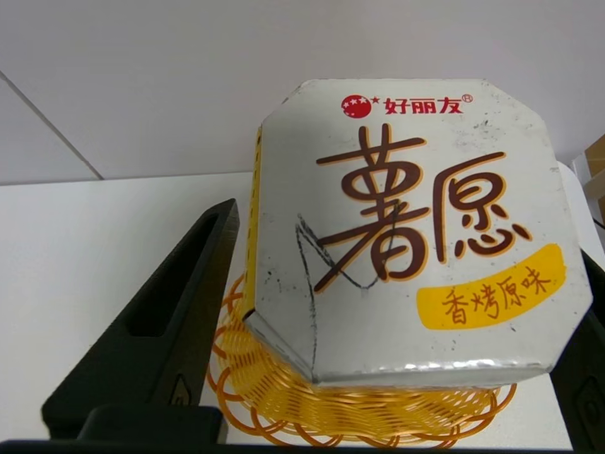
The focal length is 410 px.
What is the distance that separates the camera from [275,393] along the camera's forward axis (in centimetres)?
24.7

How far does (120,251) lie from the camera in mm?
316

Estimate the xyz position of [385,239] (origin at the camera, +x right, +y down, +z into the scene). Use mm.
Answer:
(14, 2, 67)

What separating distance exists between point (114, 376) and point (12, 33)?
8.31 inches

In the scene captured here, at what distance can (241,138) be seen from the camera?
30.1 centimetres

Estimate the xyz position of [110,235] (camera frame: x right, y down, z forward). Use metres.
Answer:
(-0.144, 0.007, 0.321)

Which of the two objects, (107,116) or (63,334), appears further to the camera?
(63,334)

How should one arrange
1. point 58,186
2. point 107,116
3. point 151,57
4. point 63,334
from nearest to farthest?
point 151,57, point 107,116, point 63,334, point 58,186

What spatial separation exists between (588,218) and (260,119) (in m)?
0.289

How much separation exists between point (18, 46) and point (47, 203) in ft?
0.486

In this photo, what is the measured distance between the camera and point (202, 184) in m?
0.337

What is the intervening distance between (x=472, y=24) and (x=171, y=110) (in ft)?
0.614

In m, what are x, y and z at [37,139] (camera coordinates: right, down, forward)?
(-0.176, -0.058, 0.286)

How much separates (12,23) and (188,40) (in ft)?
0.255

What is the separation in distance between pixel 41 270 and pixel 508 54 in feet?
1.154

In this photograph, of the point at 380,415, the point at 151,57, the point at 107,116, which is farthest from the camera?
the point at 107,116

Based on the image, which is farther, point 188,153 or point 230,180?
point 230,180

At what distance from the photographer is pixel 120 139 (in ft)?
0.956

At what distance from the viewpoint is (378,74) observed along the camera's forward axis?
250 millimetres

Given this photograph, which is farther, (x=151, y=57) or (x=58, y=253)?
(x=58, y=253)

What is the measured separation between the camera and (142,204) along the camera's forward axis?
1.084 ft

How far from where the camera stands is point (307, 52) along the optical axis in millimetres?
229

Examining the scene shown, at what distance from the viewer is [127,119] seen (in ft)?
0.891
